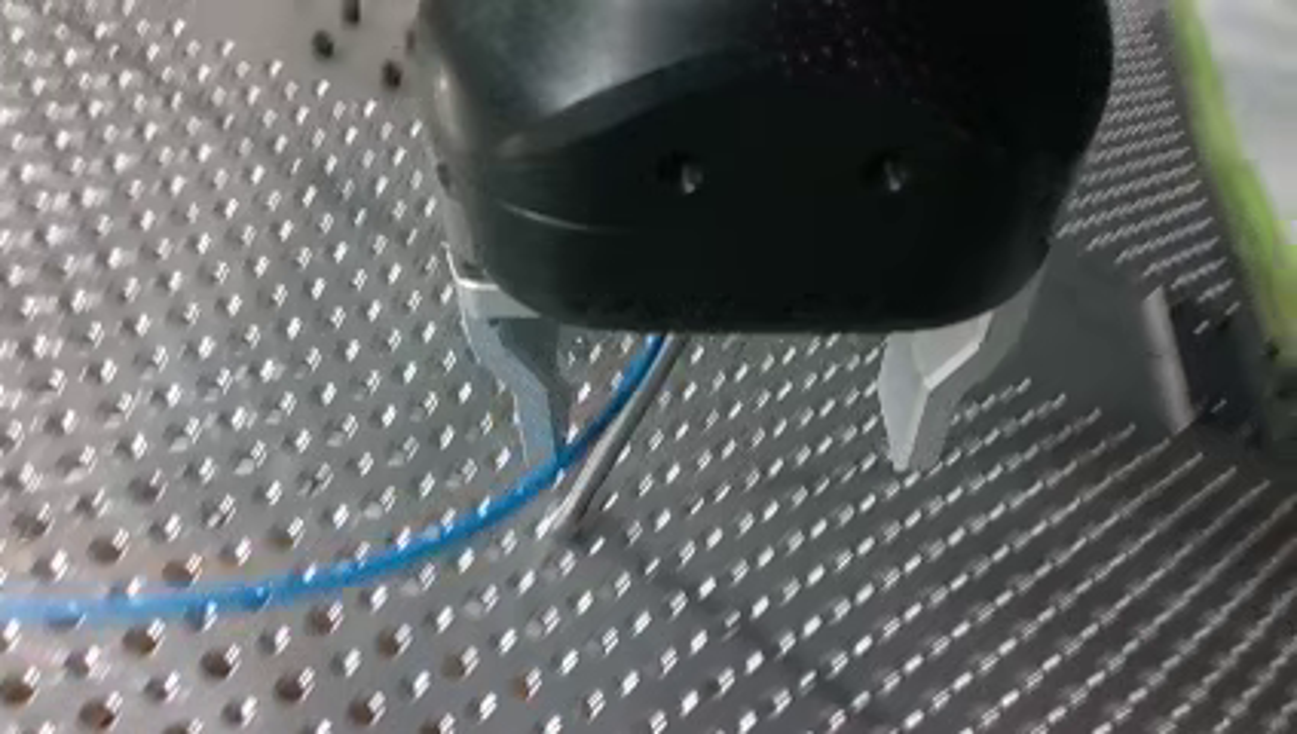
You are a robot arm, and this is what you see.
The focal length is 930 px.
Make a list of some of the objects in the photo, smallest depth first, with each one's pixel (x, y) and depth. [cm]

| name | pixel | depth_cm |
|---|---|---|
| blue cable | [273, 591] | 26.4 |
| thin metal rod | [601, 460] | 28.5 |

